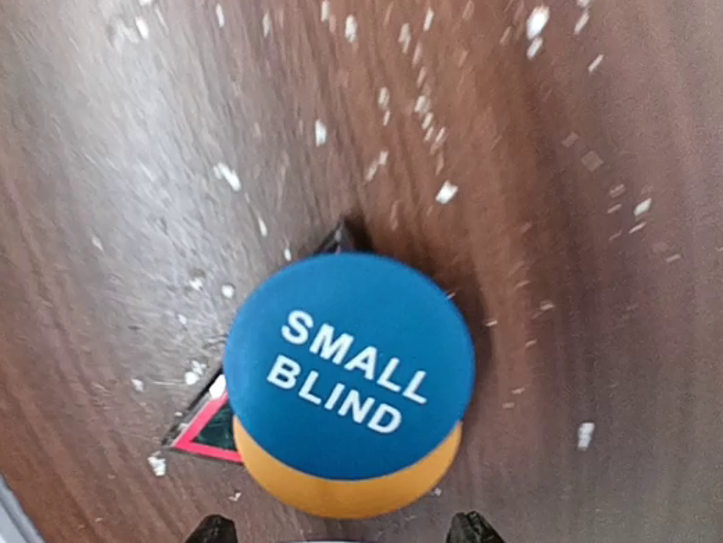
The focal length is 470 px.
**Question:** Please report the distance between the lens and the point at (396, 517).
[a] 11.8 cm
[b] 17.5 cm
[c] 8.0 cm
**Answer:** a

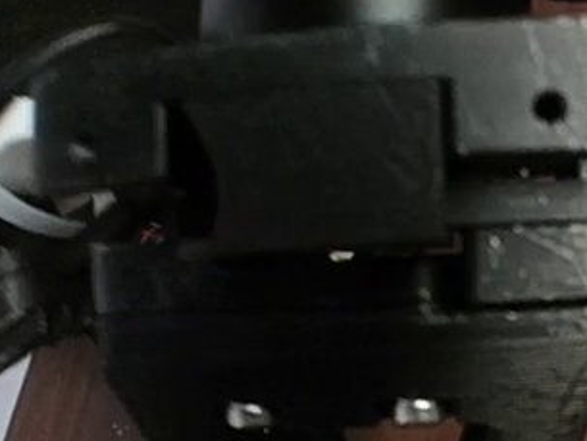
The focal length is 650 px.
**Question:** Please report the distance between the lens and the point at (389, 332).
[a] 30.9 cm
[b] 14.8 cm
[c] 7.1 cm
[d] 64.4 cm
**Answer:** c

